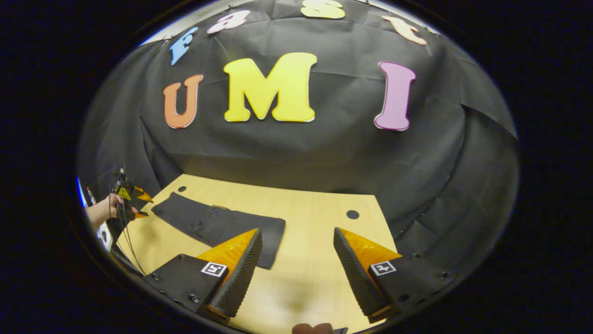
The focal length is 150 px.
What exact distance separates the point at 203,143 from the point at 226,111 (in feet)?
0.733

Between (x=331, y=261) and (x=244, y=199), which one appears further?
(x=244, y=199)

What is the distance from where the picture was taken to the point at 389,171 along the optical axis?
1.822 feet

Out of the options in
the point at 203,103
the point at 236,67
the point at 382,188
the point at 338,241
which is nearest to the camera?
the point at 338,241

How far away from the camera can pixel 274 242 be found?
0.414m

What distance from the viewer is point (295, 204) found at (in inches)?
24.16

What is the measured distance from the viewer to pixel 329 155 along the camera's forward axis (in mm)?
556

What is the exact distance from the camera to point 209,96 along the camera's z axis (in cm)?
47.4

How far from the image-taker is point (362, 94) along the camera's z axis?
0.408 meters

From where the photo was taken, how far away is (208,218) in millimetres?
470

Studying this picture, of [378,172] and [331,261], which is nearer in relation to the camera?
[331,261]

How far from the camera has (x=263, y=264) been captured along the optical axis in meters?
0.348

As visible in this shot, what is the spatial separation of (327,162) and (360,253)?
1.649 ft

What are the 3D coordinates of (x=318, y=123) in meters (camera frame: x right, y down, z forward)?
(0.074, -0.189, 0.492)

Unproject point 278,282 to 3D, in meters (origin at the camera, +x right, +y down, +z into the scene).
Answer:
(-0.051, 0.352, 0.300)

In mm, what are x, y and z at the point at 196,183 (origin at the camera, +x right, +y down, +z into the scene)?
(-590, 83, 729)

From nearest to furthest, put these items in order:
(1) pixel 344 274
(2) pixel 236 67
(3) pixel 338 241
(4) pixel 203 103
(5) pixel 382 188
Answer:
(3) pixel 338 241 → (1) pixel 344 274 → (2) pixel 236 67 → (4) pixel 203 103 → (5) pixel 382 188

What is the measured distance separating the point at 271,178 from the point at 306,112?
0.370 metres

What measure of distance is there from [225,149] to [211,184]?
273mm

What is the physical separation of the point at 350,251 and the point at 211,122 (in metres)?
0.681

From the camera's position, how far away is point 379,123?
17.65 inches

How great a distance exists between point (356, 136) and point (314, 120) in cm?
16.7

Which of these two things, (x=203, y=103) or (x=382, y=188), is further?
(x=382, y=188)
